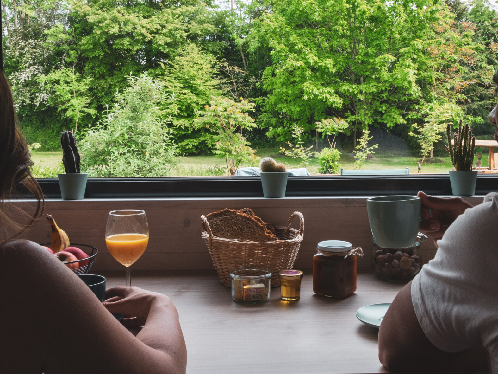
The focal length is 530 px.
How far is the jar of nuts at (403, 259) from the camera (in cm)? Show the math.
Edges: (372, 256), (421, 256)
Real span ≈ 15.0 cm
Span in the image = 421 - 372 = 49 px
Distance = focal length * real span / span in the image = 530 * 15.0 / 49 = 162.2 cm
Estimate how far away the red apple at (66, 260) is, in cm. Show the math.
Edges: (59, 251), (78, 267)
Real span ≈ 6.6 cm
Span in the image = sqrt((78 - 59)^2 + (267 - 251)^2) = 25 px
Distance = focal length * real span / span in the image = 530 * 6.6 / 25 = 139.9 cm
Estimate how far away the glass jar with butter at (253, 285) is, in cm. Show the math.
Edges: (229, 275), (272, 275)
Real span ≈ 11.2 cm
Span in the image = 272 - 229 = 43 px
Distance = focal length * real span / span in the image = 530 * 11.2 / 43 = 138.0 cm
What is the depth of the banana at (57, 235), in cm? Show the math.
Edges: (47, 213), (54, 253)
Real span ≈ 11.5 cm
Span in the image = sqrt((54 - 47)^2 + (253 - 213)^2) = 41 px
Distance = focal length * real span / span in the image = 530 * 11.5 / 41 = 148.7 cm
